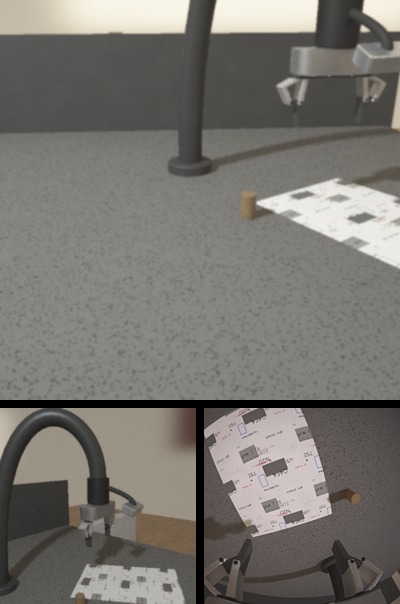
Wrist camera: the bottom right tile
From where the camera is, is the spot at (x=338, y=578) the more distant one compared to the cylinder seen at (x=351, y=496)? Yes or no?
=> Yes.
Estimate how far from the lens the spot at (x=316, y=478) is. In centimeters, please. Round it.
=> 22 centimeters.
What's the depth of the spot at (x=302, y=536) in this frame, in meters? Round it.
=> 0.28 meters.
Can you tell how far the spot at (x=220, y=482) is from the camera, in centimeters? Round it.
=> 19 centimeters.
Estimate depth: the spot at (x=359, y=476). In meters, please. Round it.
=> 0.24 meters.
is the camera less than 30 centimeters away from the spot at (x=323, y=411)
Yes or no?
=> Yes.
